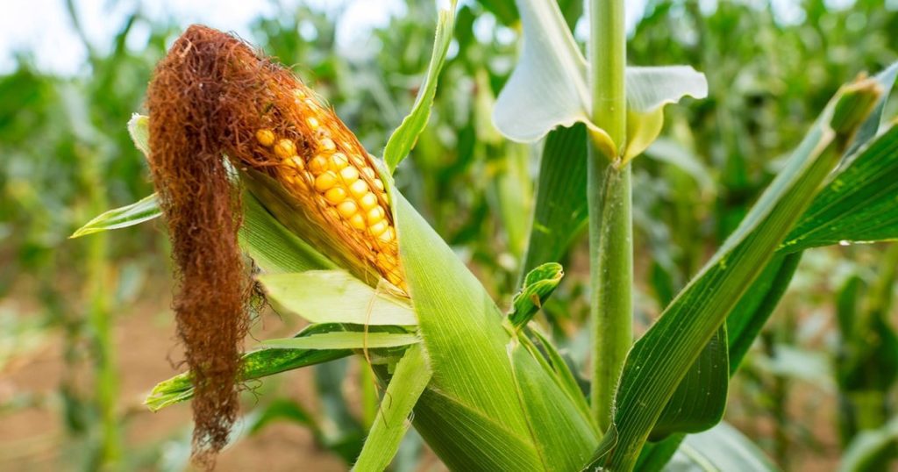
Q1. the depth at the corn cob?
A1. About 16 in

